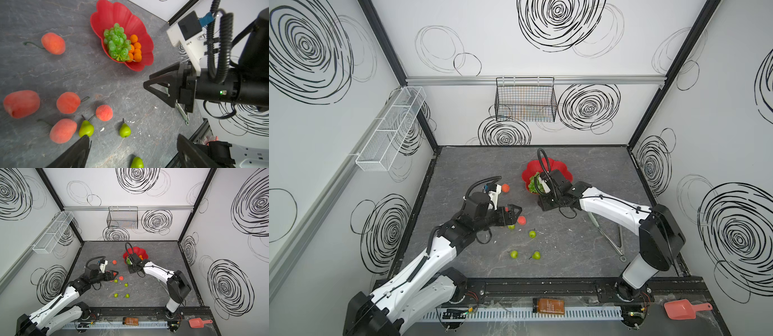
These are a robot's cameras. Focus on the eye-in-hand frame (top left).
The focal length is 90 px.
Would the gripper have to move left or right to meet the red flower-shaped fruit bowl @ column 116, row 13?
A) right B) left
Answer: B
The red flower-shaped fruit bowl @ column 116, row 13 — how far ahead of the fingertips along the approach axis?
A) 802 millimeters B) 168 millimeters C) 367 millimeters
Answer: C
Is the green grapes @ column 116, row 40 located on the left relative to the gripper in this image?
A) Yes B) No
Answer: A
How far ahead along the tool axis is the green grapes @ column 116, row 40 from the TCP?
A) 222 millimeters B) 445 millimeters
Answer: A
